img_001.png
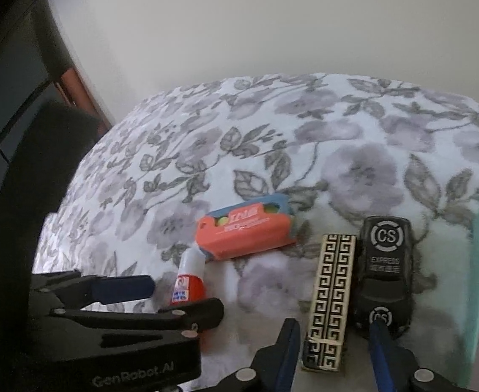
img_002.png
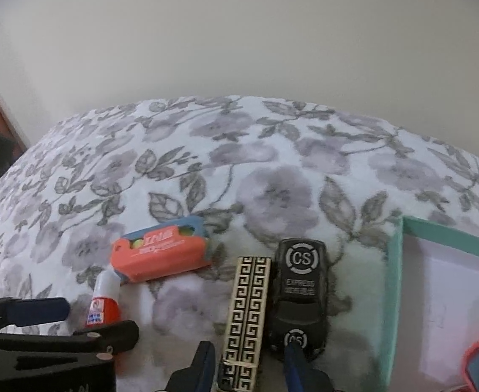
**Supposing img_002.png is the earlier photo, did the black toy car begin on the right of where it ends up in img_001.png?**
No

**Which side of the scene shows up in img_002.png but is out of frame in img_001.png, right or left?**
Right

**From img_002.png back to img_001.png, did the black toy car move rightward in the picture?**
Yes

